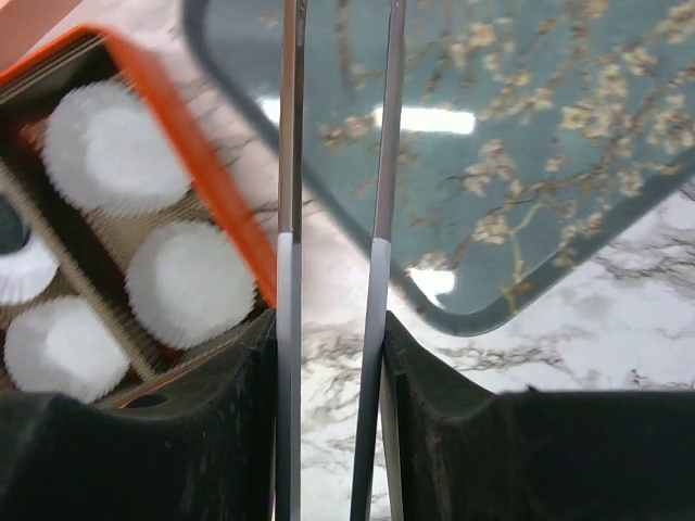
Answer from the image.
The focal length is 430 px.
Looking through the camera, the spot at (415,125) is about 0.287 metres away.
The Euclidean distance from the spot at (528,186) to the spot at (210,345) measures 0.249 metres.
The camera sees the spot at (258,499) at a depth of 0.089 metres.
As far as I can tell, the spot at (421,46) is 0.274 metres from the camera.
